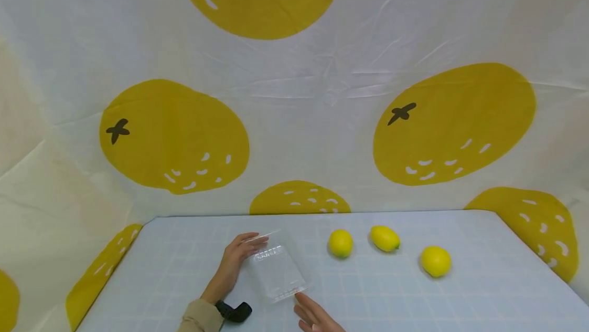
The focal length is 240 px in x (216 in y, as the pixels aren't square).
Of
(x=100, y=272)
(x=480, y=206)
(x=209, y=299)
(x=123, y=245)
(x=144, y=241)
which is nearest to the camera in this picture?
(x=209, y=299)

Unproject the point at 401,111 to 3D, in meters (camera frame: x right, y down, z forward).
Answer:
(0.226, -0.127, 0.523)

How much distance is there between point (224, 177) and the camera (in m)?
0.634

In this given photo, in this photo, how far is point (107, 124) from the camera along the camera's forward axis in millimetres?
486

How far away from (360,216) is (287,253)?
0.248 meters

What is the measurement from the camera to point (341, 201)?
0.700 m

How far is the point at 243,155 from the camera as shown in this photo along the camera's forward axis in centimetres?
59.0

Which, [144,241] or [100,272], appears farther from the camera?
[144,241]

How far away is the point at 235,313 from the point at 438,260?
17.89 inches

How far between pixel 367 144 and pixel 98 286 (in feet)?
2.245

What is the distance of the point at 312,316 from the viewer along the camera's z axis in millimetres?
432

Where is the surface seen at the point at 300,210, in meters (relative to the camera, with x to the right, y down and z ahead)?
(0.019, 0.152, 0.735)

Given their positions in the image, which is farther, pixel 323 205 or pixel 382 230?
pixel 323 205

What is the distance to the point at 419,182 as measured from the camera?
0.650 m

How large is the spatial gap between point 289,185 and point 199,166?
23.9 cm

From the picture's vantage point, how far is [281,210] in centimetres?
73.2

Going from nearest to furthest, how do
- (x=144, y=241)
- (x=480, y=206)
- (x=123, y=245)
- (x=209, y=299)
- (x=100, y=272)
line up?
(x=209, y=299)
(x=100, y=272)
(x=123, y=245)
(x=144, y=241)
(x=480, y=206)

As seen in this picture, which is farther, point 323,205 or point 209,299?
point 323,205

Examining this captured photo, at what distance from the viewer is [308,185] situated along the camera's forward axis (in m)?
0.658

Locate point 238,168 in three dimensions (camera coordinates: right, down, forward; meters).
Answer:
(-0.143, 0.009, 0.620)

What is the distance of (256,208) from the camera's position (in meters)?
0.725

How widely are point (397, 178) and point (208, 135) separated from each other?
48.9cm

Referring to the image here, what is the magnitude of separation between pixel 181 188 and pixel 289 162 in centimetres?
30.3
